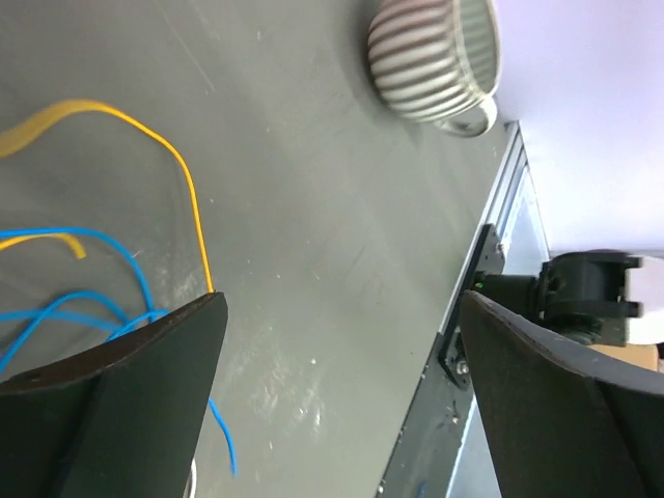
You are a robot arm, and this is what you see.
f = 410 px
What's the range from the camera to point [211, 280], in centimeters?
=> 20.3 centimeters
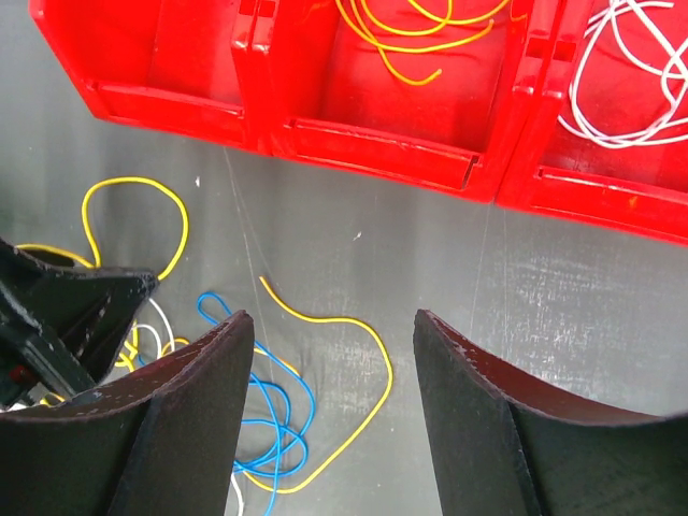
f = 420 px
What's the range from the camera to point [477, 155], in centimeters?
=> 19.6 centimeters
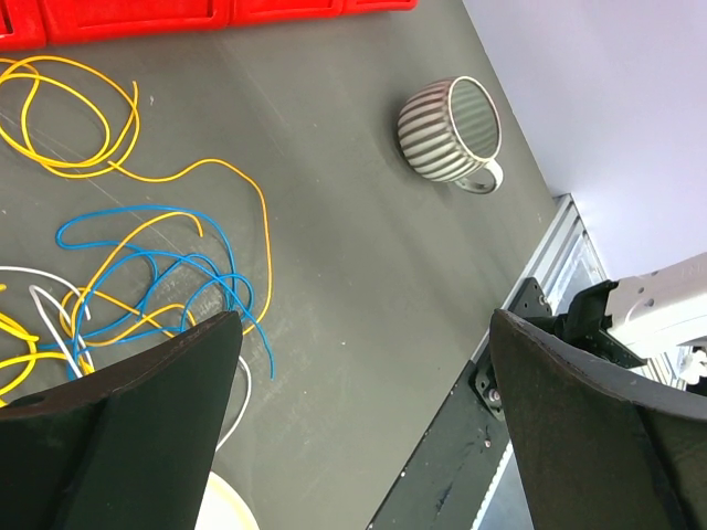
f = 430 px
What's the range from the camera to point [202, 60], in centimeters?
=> 32.9 centimeters
